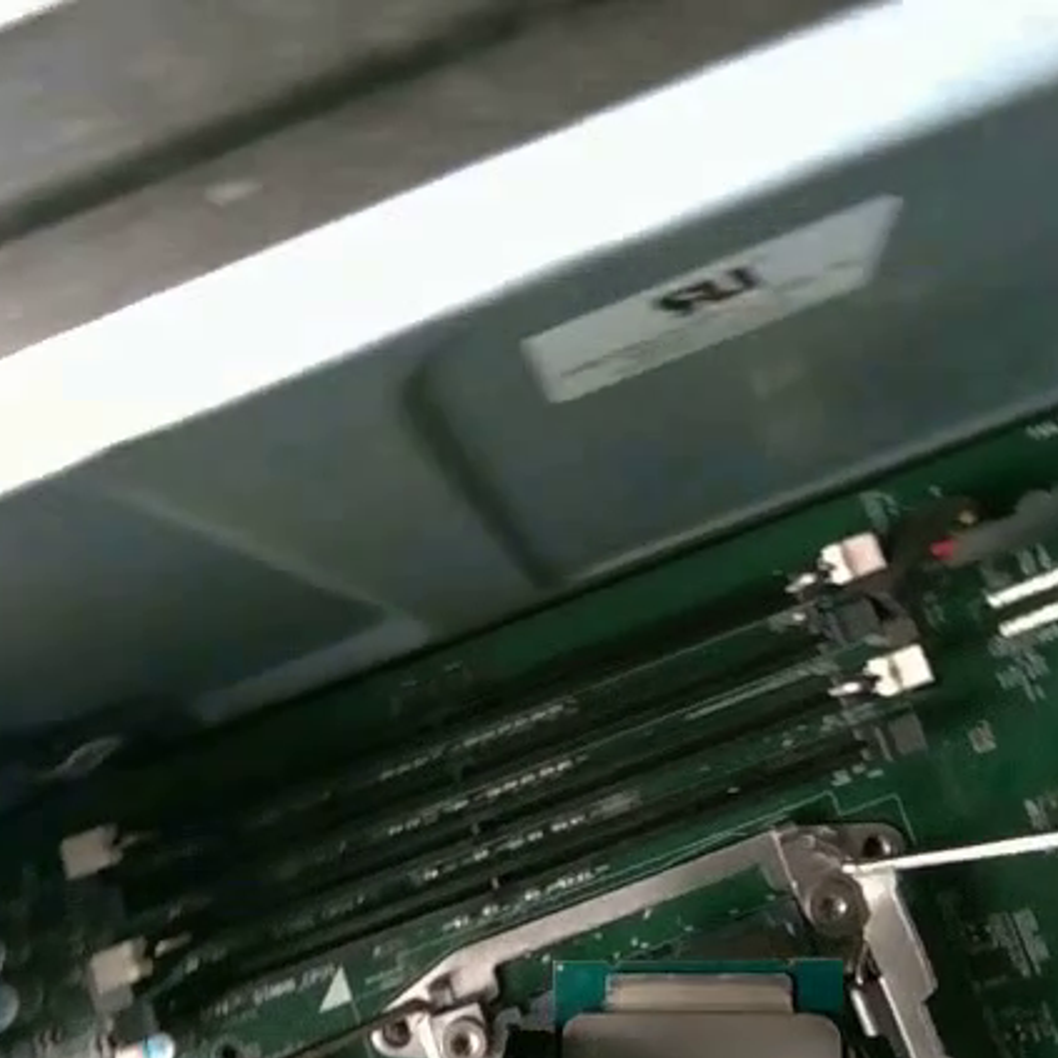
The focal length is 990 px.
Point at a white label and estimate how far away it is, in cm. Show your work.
Pixel: (729, 298)
Edges: (539, 374), (890, 233)
Span in pixels = √((890 − 539)² + (374 − 233)²) = 378 px
Physical span ≈ 3.1 cm
Depth = focal length × physical span ÷ span in pixels = 990 × 3.1 ÷ 378 = 8.1 cm
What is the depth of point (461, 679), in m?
0.186
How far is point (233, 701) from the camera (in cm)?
18.8
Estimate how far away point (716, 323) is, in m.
0.085
